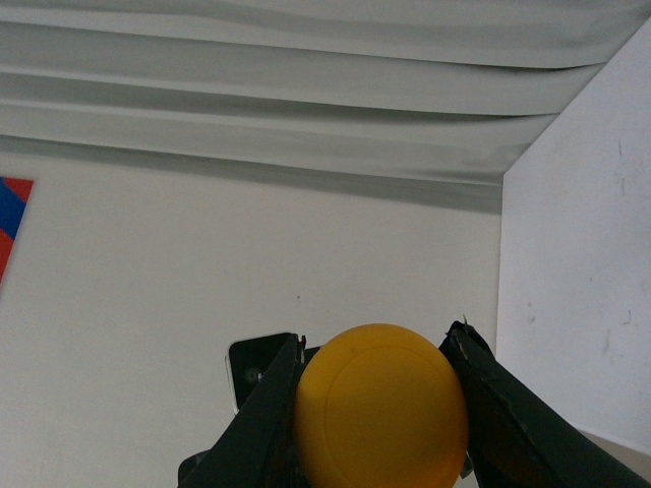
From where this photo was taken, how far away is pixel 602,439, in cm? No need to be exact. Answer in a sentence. In this image, the depth of pixel 602,439 is roughly 48 cm.
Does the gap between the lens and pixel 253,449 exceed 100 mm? No
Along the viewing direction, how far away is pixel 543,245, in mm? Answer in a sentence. Measured from the camera, pixel 543,245 is 681 mm away.
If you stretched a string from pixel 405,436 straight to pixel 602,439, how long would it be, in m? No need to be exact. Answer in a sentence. Measured point to point, pixel 405,436 and pixel 602,439 are 0.54 m apart.
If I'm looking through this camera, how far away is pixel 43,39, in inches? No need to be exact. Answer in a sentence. Pixel 43,39 appears at a camera distance of 23 in.
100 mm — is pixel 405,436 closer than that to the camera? Yes
